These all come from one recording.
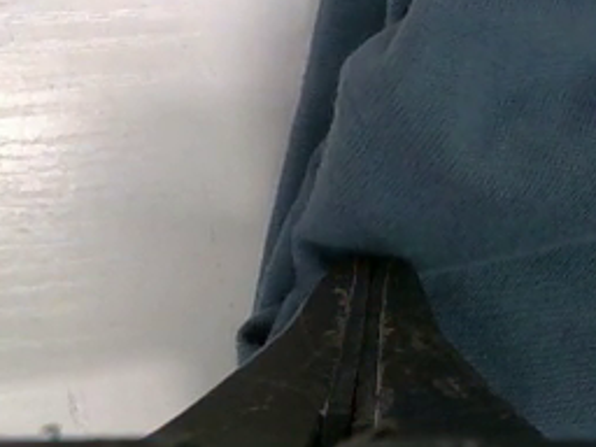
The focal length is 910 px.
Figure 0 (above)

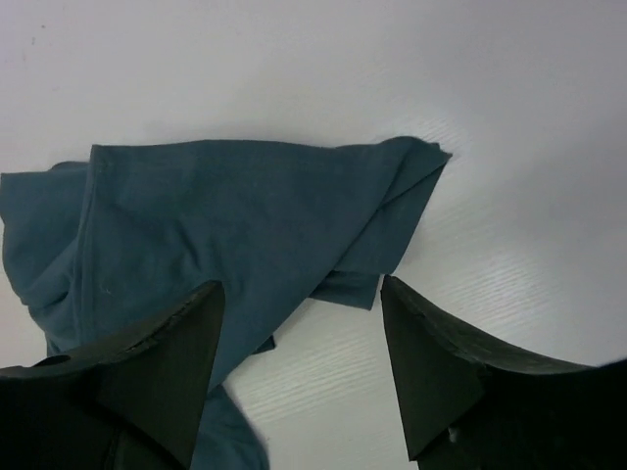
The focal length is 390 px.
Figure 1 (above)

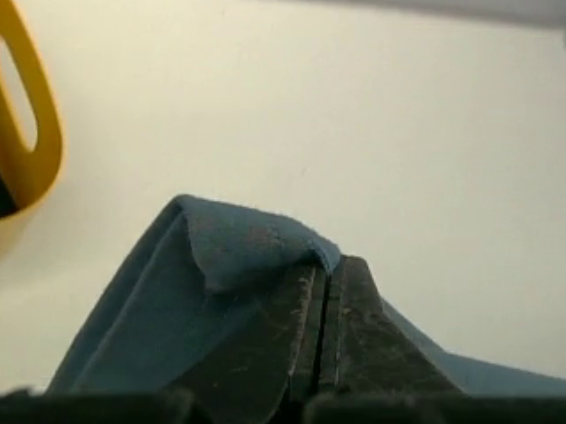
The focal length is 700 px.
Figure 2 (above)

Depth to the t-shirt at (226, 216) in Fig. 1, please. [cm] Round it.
30 centimetres

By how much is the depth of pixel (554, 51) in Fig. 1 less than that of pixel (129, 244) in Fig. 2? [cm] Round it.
30 centimetres

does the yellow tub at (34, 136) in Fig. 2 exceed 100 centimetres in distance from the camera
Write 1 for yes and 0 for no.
0

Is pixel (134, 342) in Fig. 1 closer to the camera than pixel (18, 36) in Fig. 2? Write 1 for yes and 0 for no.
1

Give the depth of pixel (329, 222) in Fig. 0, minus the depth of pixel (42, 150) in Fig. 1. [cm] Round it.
-23 centimetres

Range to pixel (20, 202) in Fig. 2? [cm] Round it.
51 centimetres

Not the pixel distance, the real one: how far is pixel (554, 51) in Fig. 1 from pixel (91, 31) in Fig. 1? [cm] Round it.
39 centimetres

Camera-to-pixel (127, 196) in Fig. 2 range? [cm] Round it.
59 centimetres

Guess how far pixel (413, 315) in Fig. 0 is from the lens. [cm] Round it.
11 centimetres

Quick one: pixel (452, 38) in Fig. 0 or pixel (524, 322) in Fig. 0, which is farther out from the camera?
pixel (524, 322) in Fig. 0

